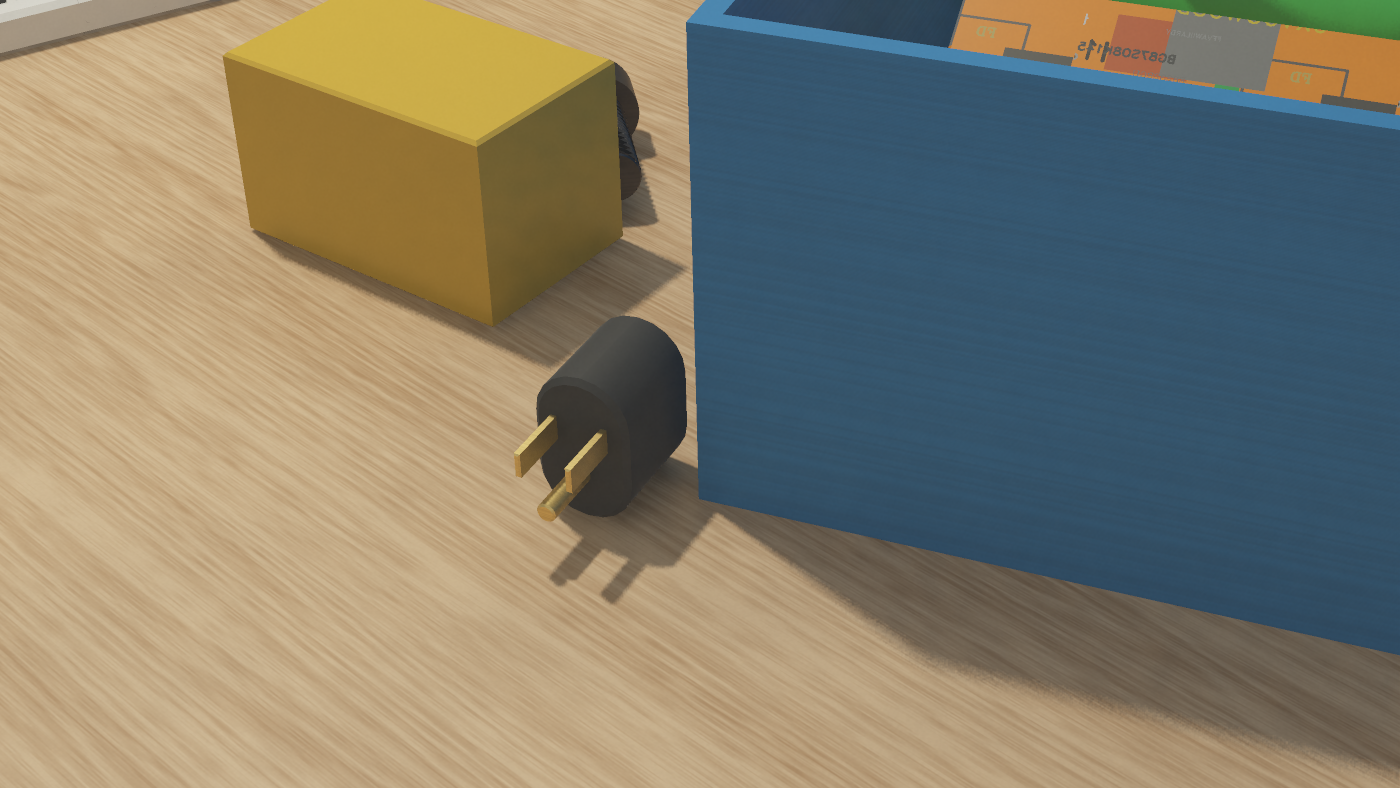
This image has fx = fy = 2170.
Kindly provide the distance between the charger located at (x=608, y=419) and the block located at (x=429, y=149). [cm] They're about 10.4 cm apart.
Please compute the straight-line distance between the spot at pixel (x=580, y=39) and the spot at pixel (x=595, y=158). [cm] Just about 13.6 cm.
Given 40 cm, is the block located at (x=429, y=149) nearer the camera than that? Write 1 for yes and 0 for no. 0
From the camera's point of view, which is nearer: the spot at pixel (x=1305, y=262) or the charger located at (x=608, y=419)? The spot at pixel (x=1305, y=262) is the nearer one.
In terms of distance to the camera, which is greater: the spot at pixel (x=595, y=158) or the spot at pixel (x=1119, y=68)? The spot at pixel (x=595, y=158) is the more distant one.
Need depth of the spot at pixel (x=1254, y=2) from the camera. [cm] Depth: 58.4 cm.
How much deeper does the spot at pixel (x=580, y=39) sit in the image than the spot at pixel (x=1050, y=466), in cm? The spot at pixel (x=580, y=39) sits 23.8 cm further back.
